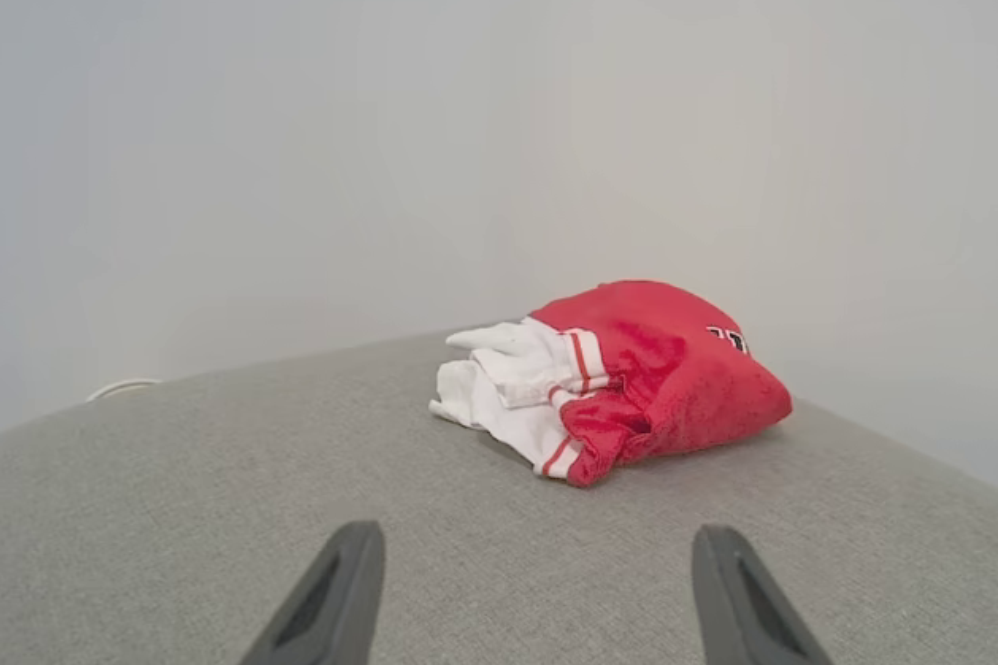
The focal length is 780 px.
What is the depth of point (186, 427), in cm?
44.7
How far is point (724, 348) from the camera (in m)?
0.425
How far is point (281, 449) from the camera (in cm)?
42.1
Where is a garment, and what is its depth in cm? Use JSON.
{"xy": [617, 381], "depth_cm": 42.3}
